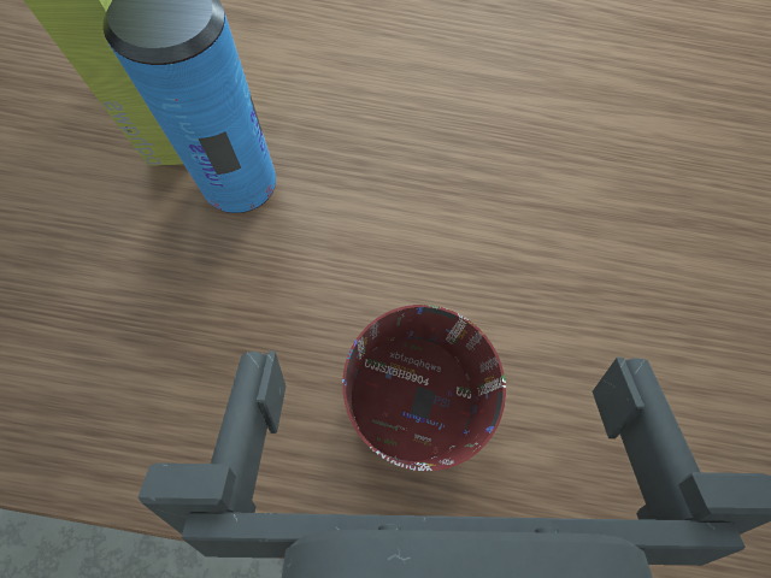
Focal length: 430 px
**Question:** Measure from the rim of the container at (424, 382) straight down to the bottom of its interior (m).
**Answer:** Approximately 0.059 m

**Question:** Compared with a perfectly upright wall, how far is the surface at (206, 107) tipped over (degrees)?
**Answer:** Approximately 0 deg

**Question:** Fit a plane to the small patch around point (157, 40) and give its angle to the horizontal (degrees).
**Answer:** Approximately 0 deg

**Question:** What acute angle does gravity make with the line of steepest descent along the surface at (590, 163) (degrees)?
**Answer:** Approximately 90 deg

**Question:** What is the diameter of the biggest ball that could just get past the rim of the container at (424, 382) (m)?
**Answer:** Approximately 0.075 m

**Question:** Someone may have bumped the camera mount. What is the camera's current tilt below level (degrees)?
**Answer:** Approximately 69 deg

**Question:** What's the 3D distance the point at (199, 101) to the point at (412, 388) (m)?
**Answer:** Approximately 0.193 m

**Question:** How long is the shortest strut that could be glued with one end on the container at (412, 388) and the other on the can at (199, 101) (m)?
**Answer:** Approximately 0.129 m

